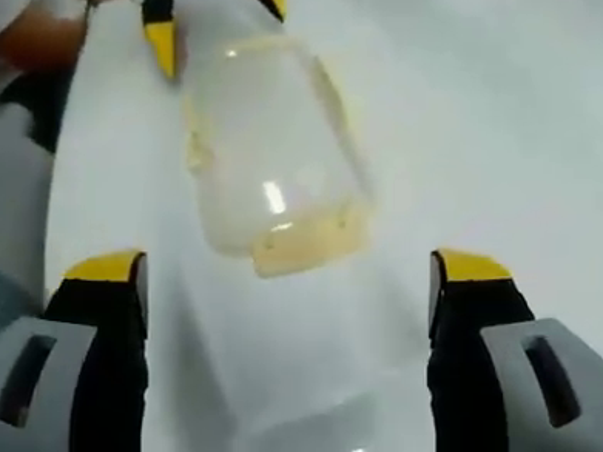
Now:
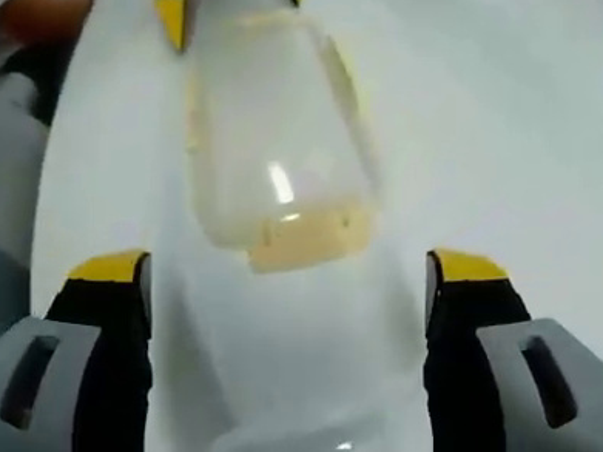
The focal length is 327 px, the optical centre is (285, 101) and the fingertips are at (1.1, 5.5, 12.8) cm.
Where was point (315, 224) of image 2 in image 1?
[311, 228]
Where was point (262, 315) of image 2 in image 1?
[267, 316]
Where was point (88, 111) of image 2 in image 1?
[89, 138]
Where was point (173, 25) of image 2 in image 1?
[164, 52]
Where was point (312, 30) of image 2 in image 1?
[299, 50]
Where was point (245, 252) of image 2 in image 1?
[249, 258]
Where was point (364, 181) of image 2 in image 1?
[357, 188]
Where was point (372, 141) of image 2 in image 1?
[362, 151]
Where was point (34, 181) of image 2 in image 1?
[41, 209]
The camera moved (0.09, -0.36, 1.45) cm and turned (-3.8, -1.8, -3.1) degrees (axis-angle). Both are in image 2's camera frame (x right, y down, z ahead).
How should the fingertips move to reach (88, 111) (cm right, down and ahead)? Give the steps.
Match in image 1: (89, 138)
Lens distortion: too large to triangulate
Depth ~ 22.9 cm
Right of the camera ~ -15.9 cm
Down from the camera ~ 0.8 cm
Offset = (right, down, depth) - fingertips = (-15.9, 0.8, 22.9) - (1.1, 5.5, 12.8) = (-17.0, -4.7, 10.1) cm
Between the fingers? no
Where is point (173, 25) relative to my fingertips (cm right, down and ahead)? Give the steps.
Match in image 1: (164, 52)
Lens distortion: small
With the camera's turn undone = (164, 52) rotated by (3.8, 1.8, 3.1) degrees = (177, 24)
Parallax in x = 177 - 173 = 4 px, too small to triangulate
Depth ~ 24.6 cm
Right of the camera ~ -9.0 cm
Down from the camera ~ -6.1 cm
Offset = (right, down, depth) - fingertips = (-9.0, -6.1, 24.6) - (1.1, 5.5, 12.8) = (-10.1, -11.6, 11.8) cm
Between the fingers? no
